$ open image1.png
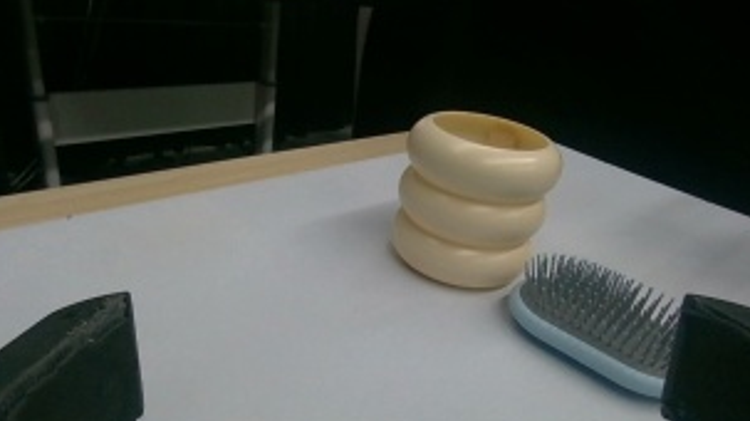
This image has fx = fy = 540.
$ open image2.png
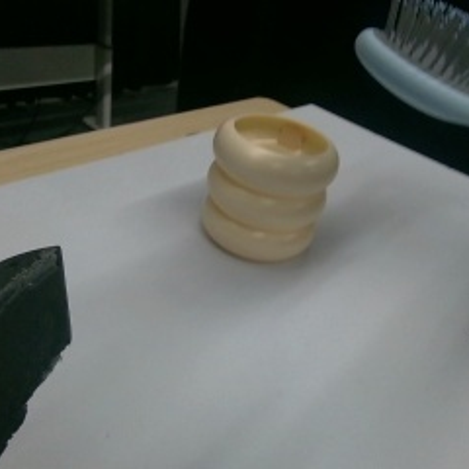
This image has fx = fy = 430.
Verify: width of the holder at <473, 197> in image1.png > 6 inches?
no

